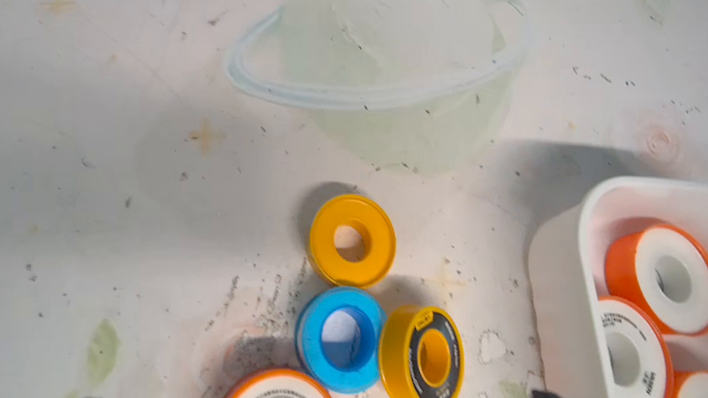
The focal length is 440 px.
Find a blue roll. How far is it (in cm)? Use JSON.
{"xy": [339, 360], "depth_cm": 26.4}
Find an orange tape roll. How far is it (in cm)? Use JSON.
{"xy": [659, 270], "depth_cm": 32.6}
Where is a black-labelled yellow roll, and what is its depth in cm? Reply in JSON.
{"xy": [422, 352], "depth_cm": 26.6}
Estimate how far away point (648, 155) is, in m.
0.380
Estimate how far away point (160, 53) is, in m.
0.314
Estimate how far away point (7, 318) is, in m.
0.243
